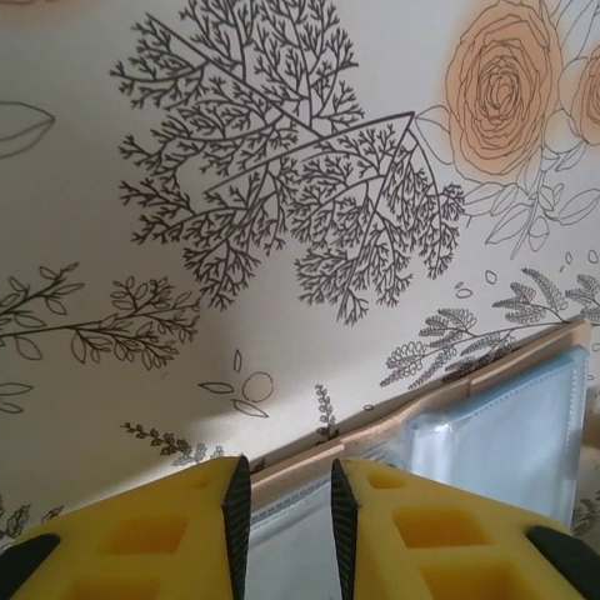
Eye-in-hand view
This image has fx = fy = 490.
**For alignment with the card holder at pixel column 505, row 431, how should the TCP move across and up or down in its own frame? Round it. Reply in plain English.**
Shift 7 cm right and 3 cm down.

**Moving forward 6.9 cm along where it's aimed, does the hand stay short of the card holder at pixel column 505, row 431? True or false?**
False

